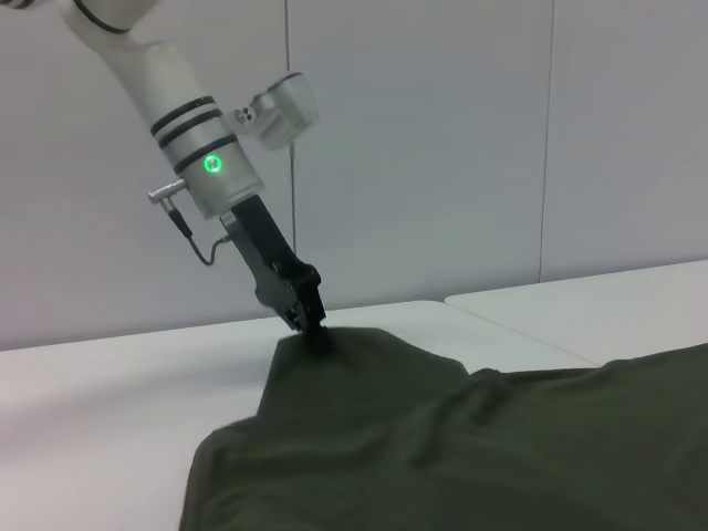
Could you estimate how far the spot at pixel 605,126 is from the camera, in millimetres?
Roughly 1031 millimetres
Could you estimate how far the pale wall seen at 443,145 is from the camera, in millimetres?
Roughly 926 millimetres
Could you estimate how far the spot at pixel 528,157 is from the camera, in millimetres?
Roughly 987 millimetres
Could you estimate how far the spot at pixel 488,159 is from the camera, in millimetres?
Roughly 960 millimetres
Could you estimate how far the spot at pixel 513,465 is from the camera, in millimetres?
Roughly 444 millimetres
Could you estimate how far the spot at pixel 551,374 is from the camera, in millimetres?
Roughly 617 millimetres
